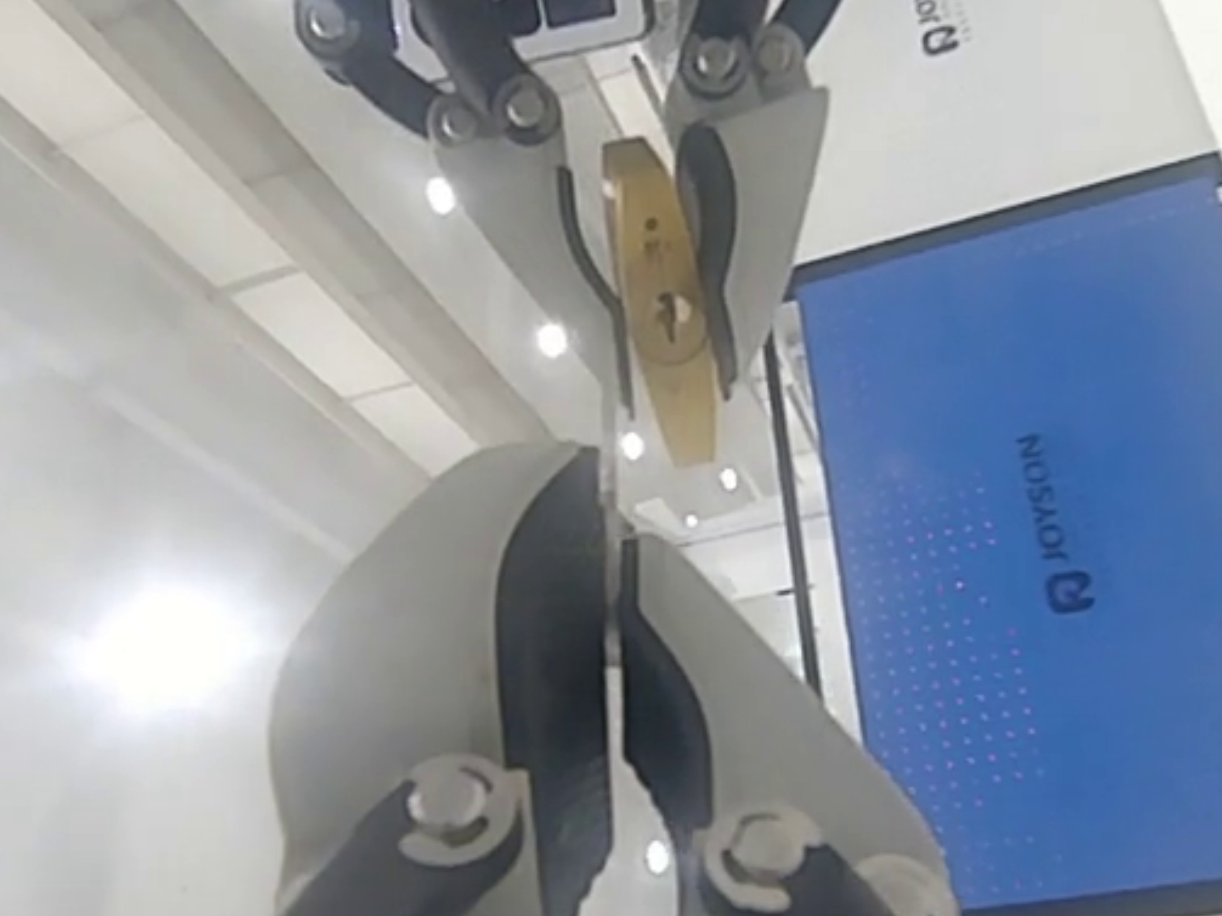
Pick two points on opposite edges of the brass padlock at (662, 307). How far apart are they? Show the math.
Real span ≈ 4.9 cm
Endpoints: (630, 138), (694, 467)
Span in pixels = √((694 - 630)² + (467 - 138)²) = 335 px
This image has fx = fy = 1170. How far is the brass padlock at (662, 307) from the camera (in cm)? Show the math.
Distance = focal length × real span / span in pixels = 1170 × 4.9 / 335 = 17.1 cm
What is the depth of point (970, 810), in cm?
212.3
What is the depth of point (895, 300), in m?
2.571
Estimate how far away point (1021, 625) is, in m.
2.215
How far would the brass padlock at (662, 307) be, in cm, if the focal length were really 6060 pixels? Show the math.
Distance = focal length × real span / span in pixels = 6060 × 4.9 / 335 = 88.6 cm
